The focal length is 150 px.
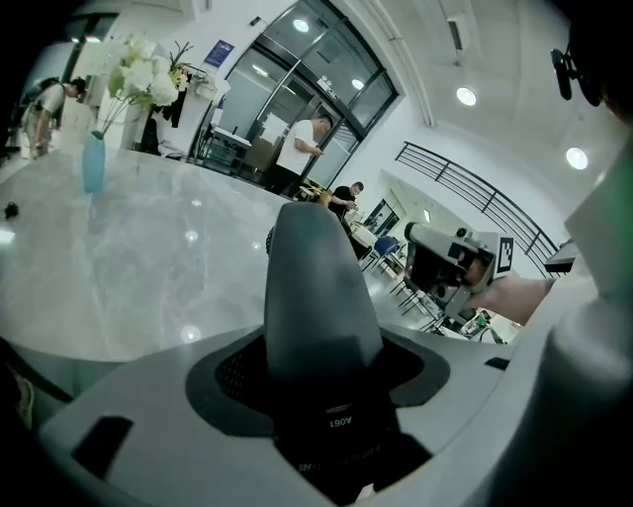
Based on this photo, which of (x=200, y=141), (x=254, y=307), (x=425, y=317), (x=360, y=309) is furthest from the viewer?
(x=425, y=317)

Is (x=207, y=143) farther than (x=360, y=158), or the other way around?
(x=360, y=158)

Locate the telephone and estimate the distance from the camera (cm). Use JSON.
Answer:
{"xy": [319, 288], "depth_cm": 9.0}

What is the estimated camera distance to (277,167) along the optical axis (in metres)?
1.495

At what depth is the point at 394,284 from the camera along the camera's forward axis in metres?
2.853

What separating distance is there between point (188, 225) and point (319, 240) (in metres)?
0.278

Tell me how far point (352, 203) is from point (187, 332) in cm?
226.7

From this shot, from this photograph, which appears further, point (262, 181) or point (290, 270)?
point (262, 181)

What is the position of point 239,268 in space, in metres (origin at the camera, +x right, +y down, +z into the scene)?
(-0.132, 0.027, 0.233)

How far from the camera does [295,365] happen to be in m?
0.071

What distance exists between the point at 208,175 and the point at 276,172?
4.093 ft

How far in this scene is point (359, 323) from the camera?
8.6 cm

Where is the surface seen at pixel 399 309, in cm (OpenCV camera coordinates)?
(124.1, 87.0, 205.9)

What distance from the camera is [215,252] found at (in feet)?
0.740

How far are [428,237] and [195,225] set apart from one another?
38.1cm

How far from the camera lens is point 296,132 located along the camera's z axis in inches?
50.31

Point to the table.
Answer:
(108, 266)

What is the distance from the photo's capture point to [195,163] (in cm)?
177.5

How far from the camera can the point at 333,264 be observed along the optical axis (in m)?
0.099
